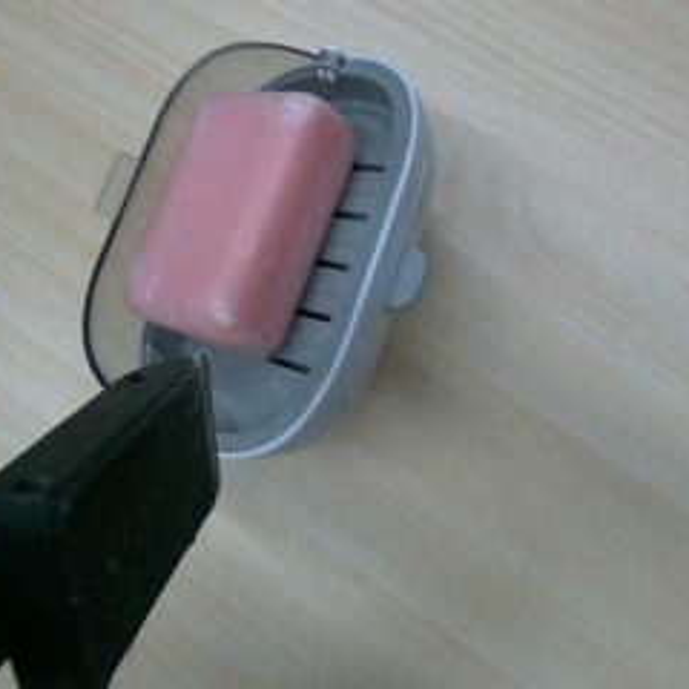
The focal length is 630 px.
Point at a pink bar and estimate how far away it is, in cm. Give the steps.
Position in the image: (225, 262)
Opposite edges: (193, 338), (291, 93)
Size in the image = √((291 - 193)² + (338 - 93)²) = 264 px
True size ≈ 7.5 cm
Depth = focal length · true size / size in the image = 630 · 7.5 / 264 = 17.9 cm
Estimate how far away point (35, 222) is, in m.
0.245
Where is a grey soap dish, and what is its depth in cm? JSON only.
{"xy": [300, 400], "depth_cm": 17.1}
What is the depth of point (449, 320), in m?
0.230
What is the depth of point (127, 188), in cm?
24.3
